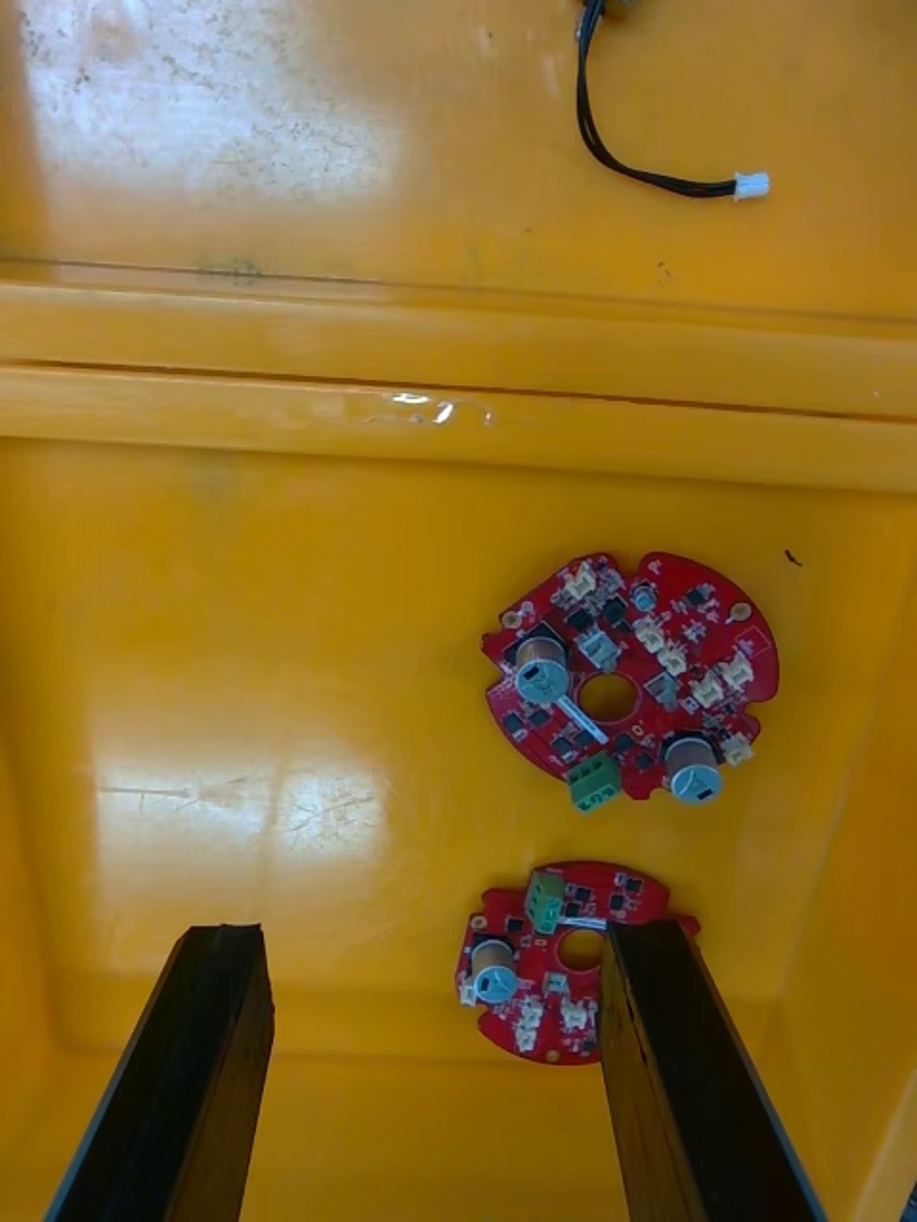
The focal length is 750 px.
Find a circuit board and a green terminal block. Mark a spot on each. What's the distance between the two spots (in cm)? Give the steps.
Circuit board: pixel (688, 646), depth: about 23.3 cm
Green terminal block: pixel (600, 778), depth: about 25.1 cm
Offset in the image plane: about 5.1 cm
Depth offset = 25.1 - 23.3 = 1.8 cm
Distance = sqrt(offset in the image plane^2 + depth offset^2) = sqrt(5.1^2 + 1.8^2) = 5.4 cm
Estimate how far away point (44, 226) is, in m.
0.203
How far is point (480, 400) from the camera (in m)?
0.156
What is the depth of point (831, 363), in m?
0.153
